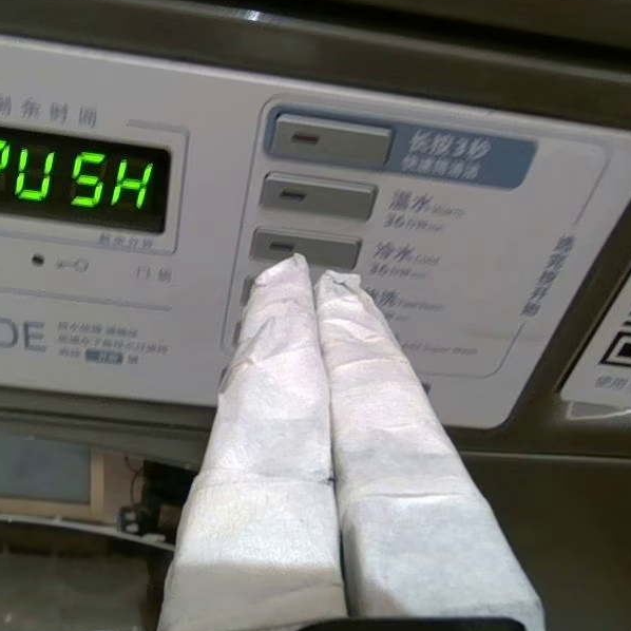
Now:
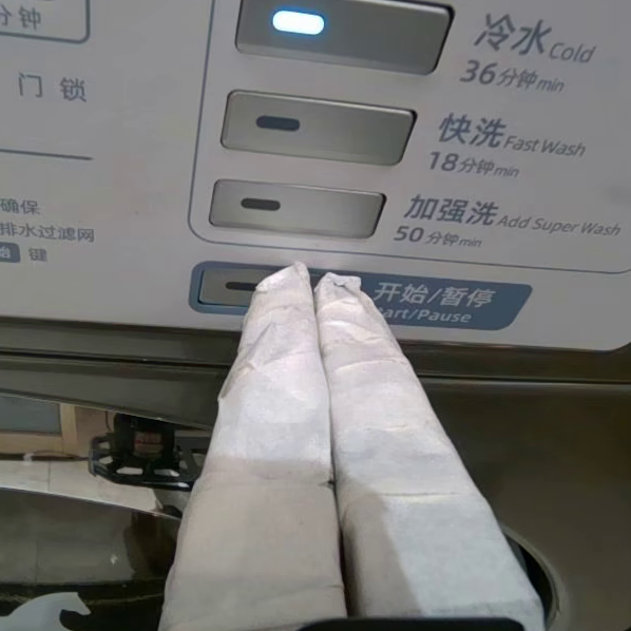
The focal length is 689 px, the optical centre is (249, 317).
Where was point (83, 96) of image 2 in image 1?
[169, 279]
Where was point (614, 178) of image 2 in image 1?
[466, 322]
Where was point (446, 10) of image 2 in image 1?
[356, 241]
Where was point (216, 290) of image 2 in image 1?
hidden
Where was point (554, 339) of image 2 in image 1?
[451, 417]
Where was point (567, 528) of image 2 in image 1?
hidden
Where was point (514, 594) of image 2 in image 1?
on the gripper
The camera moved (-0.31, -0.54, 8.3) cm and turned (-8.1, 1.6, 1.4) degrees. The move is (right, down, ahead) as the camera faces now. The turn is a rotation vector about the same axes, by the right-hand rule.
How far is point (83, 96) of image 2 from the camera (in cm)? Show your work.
In image 1: (169, 279)
Lens distortion: small
Without the rotation = (169, 279) rotated by (8.1, -1.6, -1.4) degrees = (146, 182)
Disparity in y = 182 − 96 = 86 px
Pixels from centre = 182 − 317 = -135 px
Depth = (focal length × move down − pixels from centre × move ahead) ÷ disparity = (689 × (-0.54) − (-135) × 8.3) ÷ 86 = (-372.06 − (-1120.5)) ÷ 86 = 748.44 ÷ 86 = 8.7 cm
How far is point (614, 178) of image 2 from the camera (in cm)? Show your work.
In image 1: (466, 322)
Lens distortion: small
Without the rotation = (466, 322) rotated by (8.1, -1.6, -1.4) degrees = (446, 219)
Disparity in x = 446 − 614 = -168 px
Pixels from centre = 446 − 249 = 197 px
Depth = (focal length × move right − pixels from centre × move ahead) ÷ disparity = (689 × (-0.31) − 197 × 8.3) ÷ (-168) = (-213.59 − 1635.1) ÷ (-168) = -1848.69 ÷ (-168) = 11.0 cm
